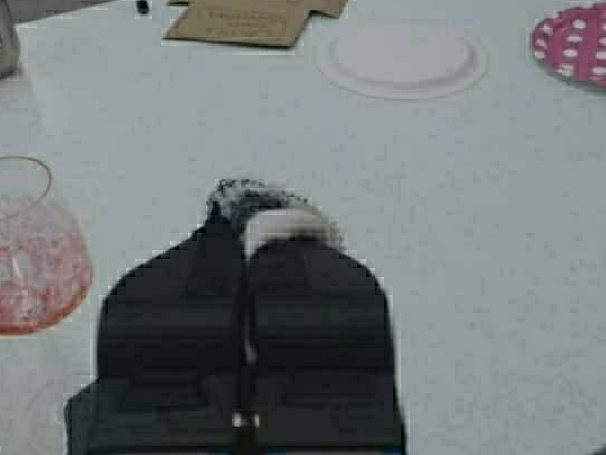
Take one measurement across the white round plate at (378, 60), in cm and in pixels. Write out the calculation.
Actual size: about 20.8 cm
Endpoints: (316, 60), (486, 60)
Apparent size = 486 - 316 = 170 px
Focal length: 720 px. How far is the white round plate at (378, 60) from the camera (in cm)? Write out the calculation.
Distance = focal length * actual size / apparent size = 720 * 20.8 / 170 = 88.1 cm
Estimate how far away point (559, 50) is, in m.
0.876
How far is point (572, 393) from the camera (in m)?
0.500
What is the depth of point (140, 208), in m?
0.682
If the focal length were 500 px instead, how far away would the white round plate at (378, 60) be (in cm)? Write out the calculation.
Distance = focal length * actual size / apparent size = 500 * 20.8 / 170 = 61.2 cm
